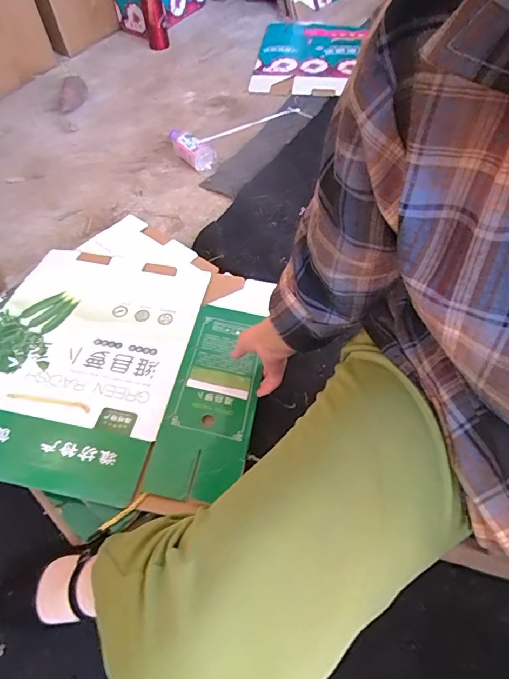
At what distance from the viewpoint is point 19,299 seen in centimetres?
79.7

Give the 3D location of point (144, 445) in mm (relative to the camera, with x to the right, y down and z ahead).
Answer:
(-162, 153, 647)

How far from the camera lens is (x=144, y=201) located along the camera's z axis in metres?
1.022

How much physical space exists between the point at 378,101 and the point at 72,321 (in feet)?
2.274

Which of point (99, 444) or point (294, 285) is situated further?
point (99, 444)

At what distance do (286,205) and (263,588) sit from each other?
0.874m

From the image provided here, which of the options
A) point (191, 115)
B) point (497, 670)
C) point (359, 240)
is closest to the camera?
point (359, 240)

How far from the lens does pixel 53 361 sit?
72.5 centimetres

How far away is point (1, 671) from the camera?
1.890 ft

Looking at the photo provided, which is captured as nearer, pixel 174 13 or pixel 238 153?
pixel 238 153

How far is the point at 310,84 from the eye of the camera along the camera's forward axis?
128.0cm

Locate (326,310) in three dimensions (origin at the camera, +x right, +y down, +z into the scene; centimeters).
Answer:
(7.3, -3.1, 43.3)

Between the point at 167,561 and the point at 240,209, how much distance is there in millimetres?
849

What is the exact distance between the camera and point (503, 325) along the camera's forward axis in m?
0.236

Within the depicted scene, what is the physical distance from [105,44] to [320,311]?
5.199 ft

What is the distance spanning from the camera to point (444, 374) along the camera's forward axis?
0.342m

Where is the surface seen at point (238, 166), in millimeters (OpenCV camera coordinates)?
(-43, -449, 1072)

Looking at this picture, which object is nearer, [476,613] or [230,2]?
[476,613]

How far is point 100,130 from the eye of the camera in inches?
47.14

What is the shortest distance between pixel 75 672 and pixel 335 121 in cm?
69.5

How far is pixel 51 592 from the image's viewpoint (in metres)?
0.562

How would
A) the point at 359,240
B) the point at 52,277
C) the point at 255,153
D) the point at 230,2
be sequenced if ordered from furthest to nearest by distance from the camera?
the point at 230,2, the point at 255,153, the point at 52,277, the point at 359,240

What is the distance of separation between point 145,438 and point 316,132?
91.5cm
